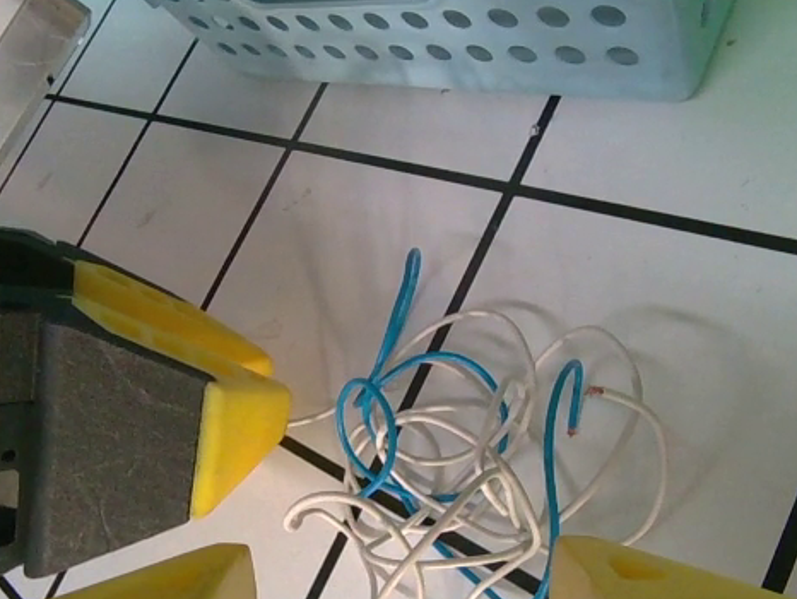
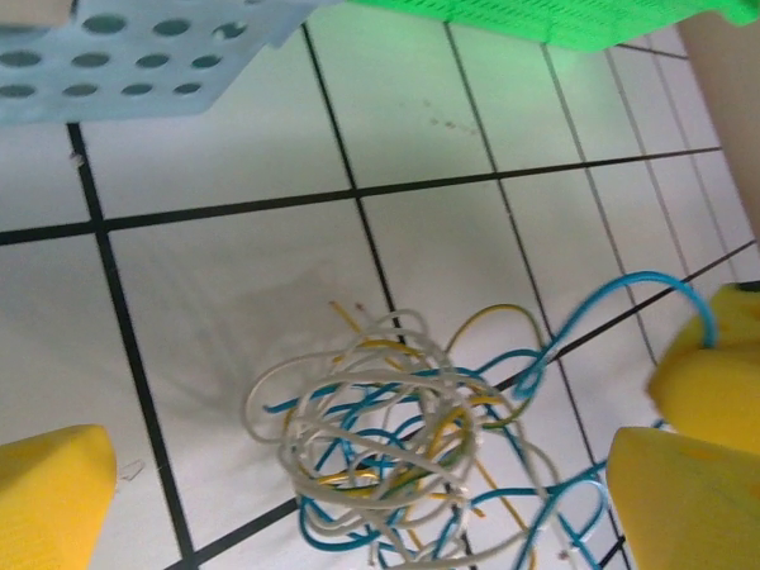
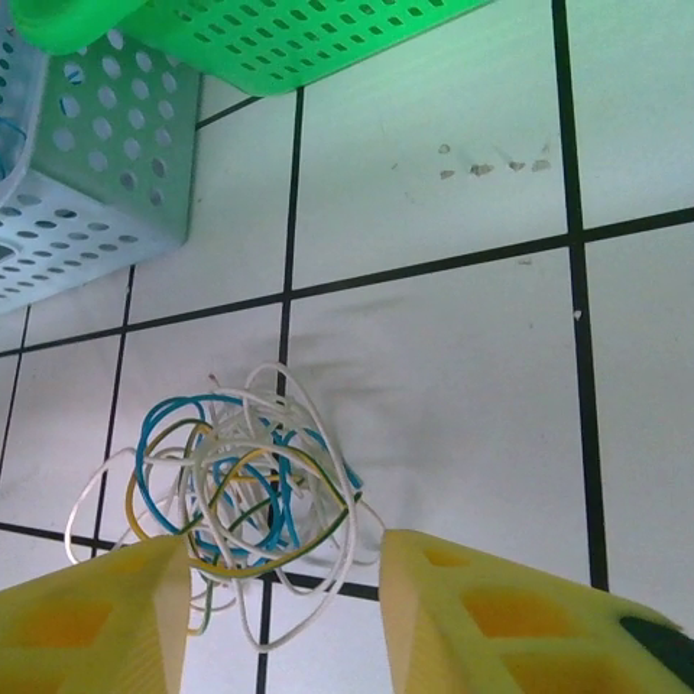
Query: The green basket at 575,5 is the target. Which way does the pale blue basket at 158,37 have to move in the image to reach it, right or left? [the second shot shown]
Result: right
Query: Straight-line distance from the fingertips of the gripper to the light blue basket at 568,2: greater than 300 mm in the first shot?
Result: no
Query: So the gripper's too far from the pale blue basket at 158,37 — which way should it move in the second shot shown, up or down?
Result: up
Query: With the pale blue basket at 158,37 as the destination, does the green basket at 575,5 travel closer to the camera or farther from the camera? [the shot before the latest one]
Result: closer
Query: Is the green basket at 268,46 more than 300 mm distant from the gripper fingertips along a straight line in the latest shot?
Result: no
